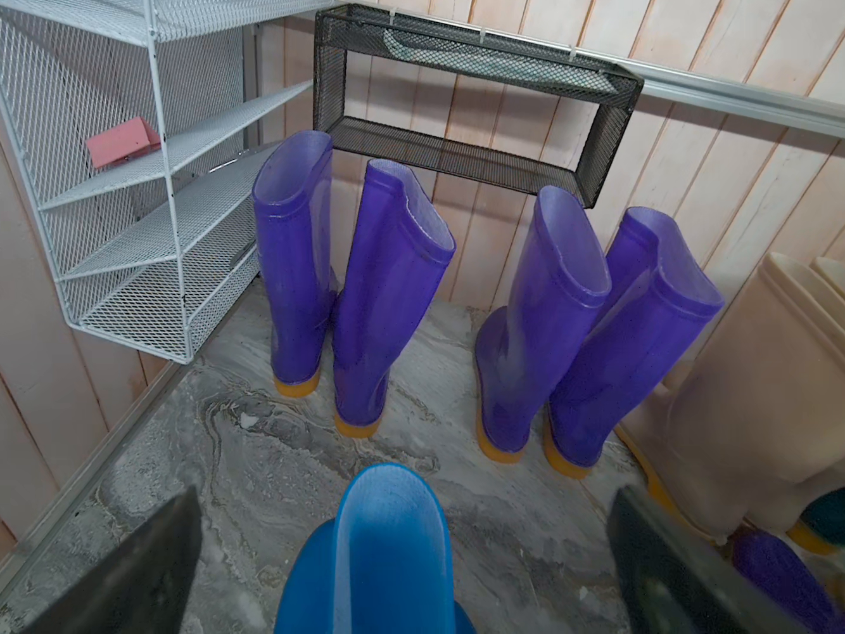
[request] Left or right: where is the beige boot seen at (798, 385) relative to the jaws?
[reply] Right
[request] Measure the gap from the fingertips to the purple rain boot seen at (527, 342).
[reply] 0.32 metres
[request] Distance from the jaw tips to the beige boot seen at (798, 385) along the approach axis?
[reply] 0.20 metres
